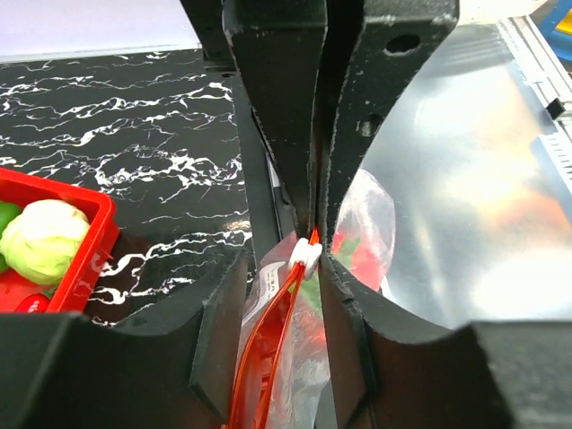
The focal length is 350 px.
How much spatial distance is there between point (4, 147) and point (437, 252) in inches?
26.08

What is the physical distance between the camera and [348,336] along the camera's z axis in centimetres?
8.9

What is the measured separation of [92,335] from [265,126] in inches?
3.17

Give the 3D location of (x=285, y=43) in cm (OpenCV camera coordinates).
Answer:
(0.0, -3.8, 7.8)

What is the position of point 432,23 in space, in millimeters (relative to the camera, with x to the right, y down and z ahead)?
(32, -41, 76)

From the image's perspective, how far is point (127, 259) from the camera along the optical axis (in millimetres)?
465

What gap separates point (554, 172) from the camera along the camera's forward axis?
0.563 meters

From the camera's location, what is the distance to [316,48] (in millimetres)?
80

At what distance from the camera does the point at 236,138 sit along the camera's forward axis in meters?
0.558

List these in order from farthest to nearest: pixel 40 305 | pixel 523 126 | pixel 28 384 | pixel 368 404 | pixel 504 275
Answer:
pixel 523 126 > pixel 504 275 > pixel 40 305 > pixel 368 404 > pixel 28 384

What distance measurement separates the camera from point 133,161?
1.738 ft

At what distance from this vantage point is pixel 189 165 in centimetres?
53.3

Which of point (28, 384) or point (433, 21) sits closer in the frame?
point (28, 384)

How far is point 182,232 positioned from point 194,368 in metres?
0.426

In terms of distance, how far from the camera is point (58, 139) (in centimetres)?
54.0

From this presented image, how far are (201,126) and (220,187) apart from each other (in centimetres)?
11.7

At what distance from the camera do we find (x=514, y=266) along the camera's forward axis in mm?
490

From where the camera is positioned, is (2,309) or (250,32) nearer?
(250,32)

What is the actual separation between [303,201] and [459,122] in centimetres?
56.4

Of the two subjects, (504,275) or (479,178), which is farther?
(479,178)

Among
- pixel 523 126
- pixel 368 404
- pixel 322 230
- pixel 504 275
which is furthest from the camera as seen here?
pixel 523 126

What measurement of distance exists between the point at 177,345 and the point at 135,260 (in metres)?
0.440

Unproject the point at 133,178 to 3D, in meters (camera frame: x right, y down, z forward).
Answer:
(-0.227, -0.054, 0.518)
